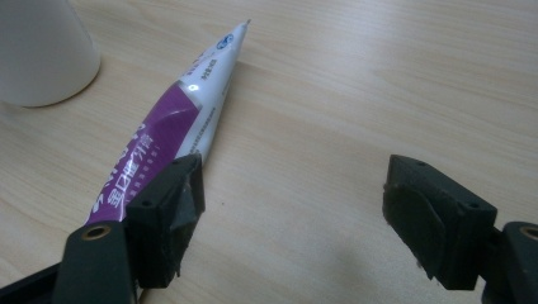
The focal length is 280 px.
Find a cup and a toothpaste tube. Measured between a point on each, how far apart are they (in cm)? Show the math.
Cup: at (50, 53), depth ≈ 16.4 cm
Toothpaste tube: at (174, 133), depth ≈ 14.0 cm
Gap in the image plane ≈ 9.7 cm
Depth gap = 16.4 - 14.0 = 2.4 cm
Distance = √(gap in the image plane² + depth gap²) = √(9.7² + 2.4²) = 10.0 cm
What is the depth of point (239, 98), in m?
0.185
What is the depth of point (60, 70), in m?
0.173
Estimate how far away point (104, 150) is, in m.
0.165
